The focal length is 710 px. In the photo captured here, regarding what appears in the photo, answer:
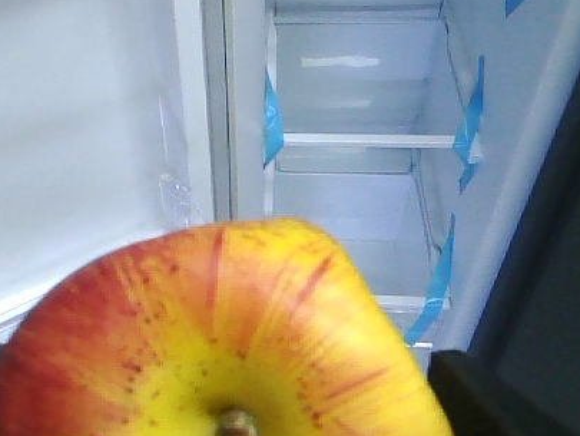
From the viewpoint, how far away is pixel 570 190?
2.690 ft

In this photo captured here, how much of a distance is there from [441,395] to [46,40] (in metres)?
0.522

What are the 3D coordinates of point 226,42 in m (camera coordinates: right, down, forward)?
(-0.061, -0.169, 0.678)

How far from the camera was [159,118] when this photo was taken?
67.1cm

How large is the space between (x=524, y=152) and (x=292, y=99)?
22.37 inches

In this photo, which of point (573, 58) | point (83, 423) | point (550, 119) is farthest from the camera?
point (550, 119)

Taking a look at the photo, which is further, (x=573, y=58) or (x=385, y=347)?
(x=573, y=58)

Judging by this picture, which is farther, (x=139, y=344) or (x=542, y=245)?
(x=542, y=245)

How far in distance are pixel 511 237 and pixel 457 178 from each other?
18.8 centimetres

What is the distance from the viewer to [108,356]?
0.308 feet

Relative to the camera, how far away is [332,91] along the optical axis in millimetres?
1341

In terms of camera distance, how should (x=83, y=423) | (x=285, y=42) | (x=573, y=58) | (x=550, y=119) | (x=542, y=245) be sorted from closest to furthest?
(x=83, y=423), (x=573, y=58), (x=550, y=119), (x=542, y=245), (x=285, y=42)

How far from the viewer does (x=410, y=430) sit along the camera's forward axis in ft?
0.310

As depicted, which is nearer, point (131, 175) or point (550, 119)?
point (131, 175)

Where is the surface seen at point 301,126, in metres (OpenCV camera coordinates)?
(0.022, -0.180, 1.406)

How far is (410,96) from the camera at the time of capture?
135.6 cm

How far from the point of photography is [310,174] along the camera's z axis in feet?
4.576

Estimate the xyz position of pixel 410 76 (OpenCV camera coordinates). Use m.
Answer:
(0.218, -0.258, 1.322)

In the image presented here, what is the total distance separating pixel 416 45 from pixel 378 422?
1.242 metres

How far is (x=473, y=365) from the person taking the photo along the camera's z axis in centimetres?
11.6

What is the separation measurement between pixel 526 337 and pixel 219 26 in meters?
0.621

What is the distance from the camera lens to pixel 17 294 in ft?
2.202

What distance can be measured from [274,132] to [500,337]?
435 mm
